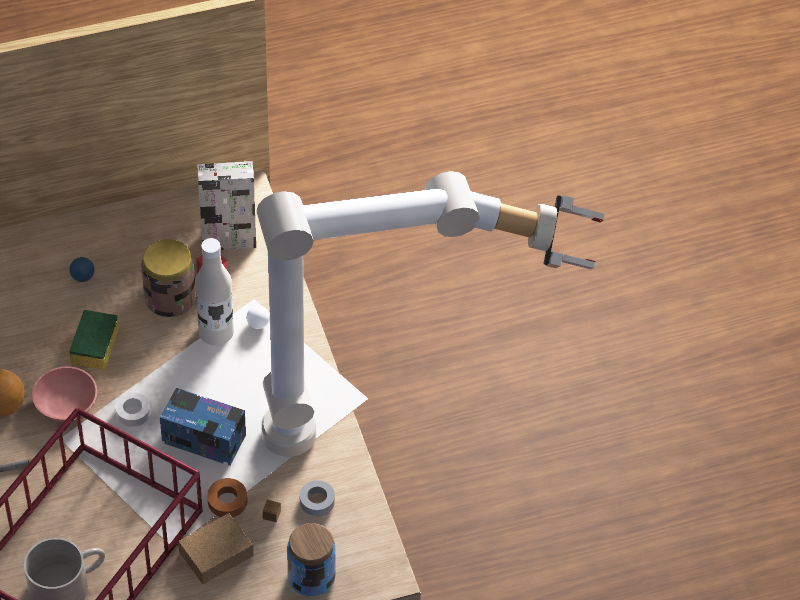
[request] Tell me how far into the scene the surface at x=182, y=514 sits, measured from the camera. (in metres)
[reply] Approximately 3.63 m
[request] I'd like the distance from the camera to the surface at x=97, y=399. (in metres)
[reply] Approximately 3.84 m
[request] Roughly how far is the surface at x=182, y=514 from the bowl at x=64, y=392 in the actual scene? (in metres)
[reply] Approximately 0.35 m
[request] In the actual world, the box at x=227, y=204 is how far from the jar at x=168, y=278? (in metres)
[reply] Approximately 0.18 m
